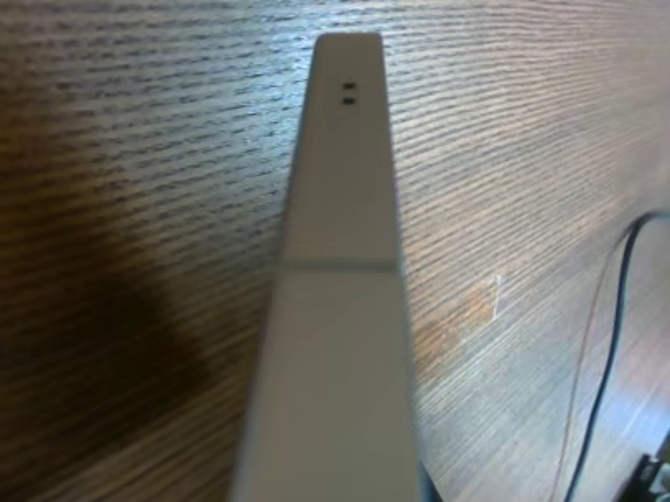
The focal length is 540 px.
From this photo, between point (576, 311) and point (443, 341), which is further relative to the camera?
point (576, 311)

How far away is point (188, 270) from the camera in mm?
95

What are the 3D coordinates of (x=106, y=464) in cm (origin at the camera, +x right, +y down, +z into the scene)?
(-3.9, 3.7, 9.2)

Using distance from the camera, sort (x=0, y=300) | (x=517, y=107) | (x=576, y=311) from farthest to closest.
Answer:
(x=576, y=311) > (x=517, y=107) > (x=0, y=300)

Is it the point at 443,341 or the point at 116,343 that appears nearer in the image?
the point at 116,343

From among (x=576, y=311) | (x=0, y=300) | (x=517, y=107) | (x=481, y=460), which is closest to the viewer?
(x=0, y=300)

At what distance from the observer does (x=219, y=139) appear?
3.65 inches

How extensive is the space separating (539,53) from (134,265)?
0.461 feet

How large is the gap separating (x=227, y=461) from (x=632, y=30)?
22.7 cm

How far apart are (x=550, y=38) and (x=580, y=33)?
2.3 cm

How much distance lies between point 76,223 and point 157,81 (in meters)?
0.025

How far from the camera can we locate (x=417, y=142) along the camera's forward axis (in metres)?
0.133

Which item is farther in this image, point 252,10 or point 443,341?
point 443,341

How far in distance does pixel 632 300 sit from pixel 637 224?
0.208ft

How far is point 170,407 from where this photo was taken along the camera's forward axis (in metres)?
0.099

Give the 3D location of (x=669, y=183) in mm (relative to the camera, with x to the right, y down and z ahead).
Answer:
(211, -43, 328)

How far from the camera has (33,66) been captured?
7.1 cm

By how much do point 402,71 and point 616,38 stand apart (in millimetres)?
138

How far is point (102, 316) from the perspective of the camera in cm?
8.5

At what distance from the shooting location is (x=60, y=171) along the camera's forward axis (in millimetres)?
76

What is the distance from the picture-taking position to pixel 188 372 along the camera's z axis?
3.94 inches

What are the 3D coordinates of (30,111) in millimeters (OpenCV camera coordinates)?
(-40, -18, 71)

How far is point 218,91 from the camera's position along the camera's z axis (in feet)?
0.296
